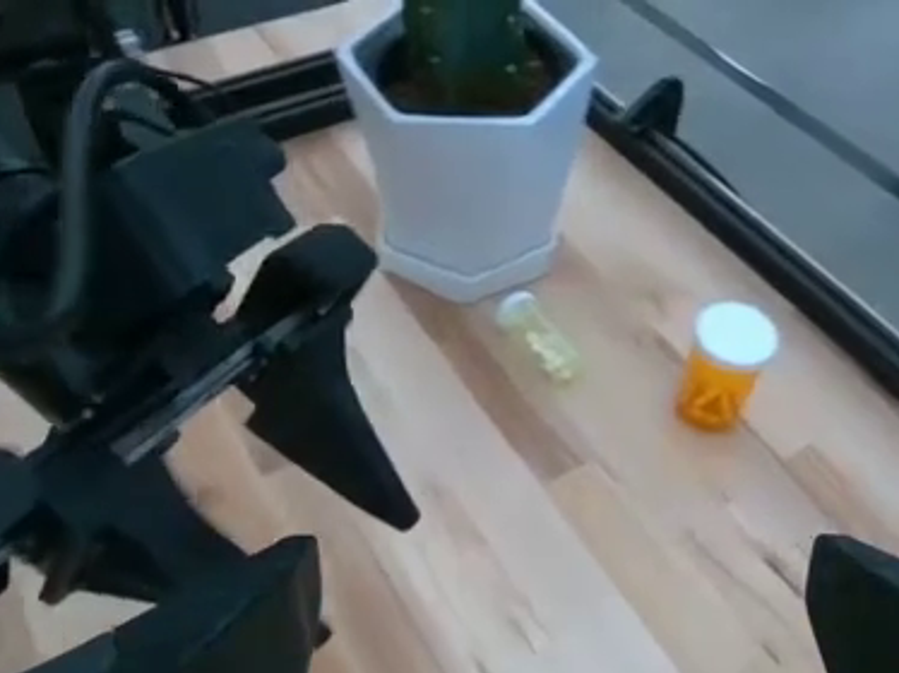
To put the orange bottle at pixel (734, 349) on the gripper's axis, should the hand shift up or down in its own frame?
down
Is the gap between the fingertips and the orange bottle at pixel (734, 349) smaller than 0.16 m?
nope
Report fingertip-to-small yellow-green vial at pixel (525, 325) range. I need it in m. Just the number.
0.407
